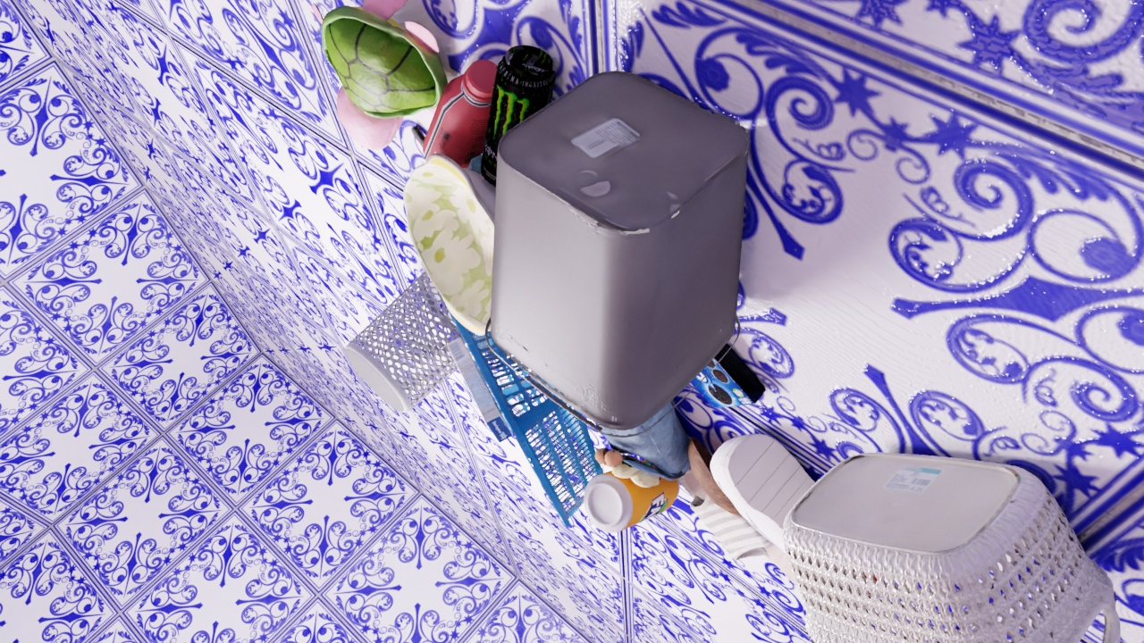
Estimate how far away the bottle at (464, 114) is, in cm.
83.4
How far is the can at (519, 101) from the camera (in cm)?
76.0
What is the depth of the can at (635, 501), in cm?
113.6
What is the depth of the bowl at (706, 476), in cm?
101.2
